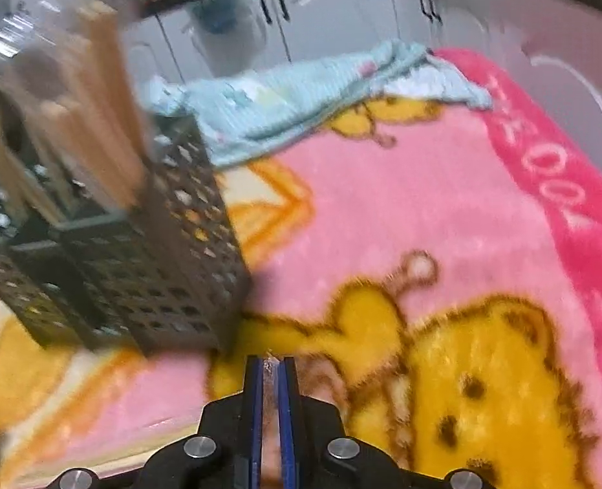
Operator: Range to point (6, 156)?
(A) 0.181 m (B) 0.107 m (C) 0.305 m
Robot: A
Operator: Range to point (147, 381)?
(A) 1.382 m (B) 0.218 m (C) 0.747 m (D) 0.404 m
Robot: B
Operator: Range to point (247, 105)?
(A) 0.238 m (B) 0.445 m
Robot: B
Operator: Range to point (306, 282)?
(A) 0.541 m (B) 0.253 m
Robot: B
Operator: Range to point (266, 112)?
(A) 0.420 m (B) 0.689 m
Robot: A
